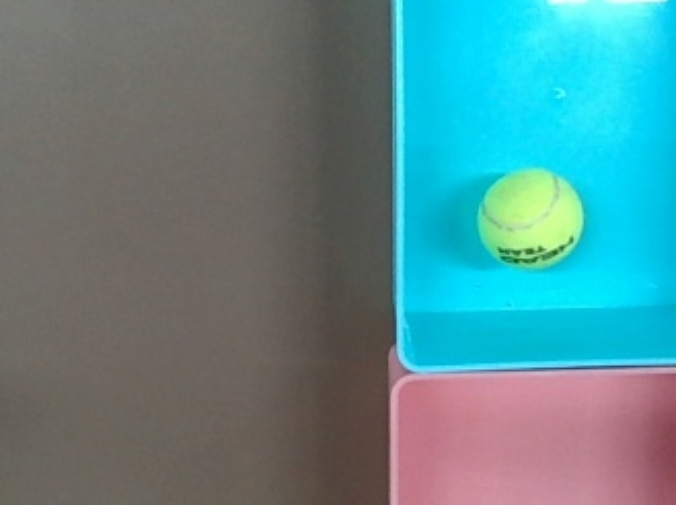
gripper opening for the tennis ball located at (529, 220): 2.6 in.
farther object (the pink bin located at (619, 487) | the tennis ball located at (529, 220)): The pink bin.
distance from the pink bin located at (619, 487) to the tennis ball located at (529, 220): 9.1 in.
